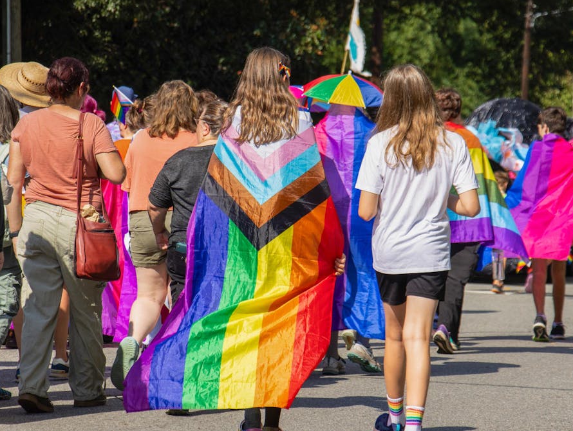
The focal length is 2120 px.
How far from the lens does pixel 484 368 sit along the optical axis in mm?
15521

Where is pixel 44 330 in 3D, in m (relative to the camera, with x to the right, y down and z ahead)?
(-1.30, 0.62, 11.44)

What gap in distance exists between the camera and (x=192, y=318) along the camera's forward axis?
9.68 metres

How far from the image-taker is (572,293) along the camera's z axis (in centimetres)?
2819

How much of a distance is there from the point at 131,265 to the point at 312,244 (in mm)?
5650

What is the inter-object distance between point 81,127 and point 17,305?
1.76m

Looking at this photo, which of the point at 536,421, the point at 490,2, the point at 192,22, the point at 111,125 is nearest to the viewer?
the point at 536,421

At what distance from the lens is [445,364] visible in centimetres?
1587

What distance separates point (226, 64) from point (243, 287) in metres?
33.6

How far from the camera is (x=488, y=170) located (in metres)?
17.3

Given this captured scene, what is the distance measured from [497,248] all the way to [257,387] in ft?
27.0

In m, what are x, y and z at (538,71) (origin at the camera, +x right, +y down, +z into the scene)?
(6.92, -3.97, 58.14)

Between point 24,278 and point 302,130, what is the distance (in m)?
2.47

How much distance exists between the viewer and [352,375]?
48.5ft

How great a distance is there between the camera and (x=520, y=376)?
14.7 meters

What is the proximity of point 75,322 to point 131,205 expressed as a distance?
153 centimetres

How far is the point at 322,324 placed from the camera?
9.74 m

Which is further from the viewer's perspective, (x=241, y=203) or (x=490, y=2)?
(x=490, y=2)

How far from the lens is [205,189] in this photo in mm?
9970

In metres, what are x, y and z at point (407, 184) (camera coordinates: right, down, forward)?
(0.55, -0.14, 9.69)

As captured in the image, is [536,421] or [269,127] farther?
[536,421]

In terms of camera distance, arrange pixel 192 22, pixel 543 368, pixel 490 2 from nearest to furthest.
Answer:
pixel 543 368, pixel 192 22, pixel 490 2

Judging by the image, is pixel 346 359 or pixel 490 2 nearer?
pixel 346 359
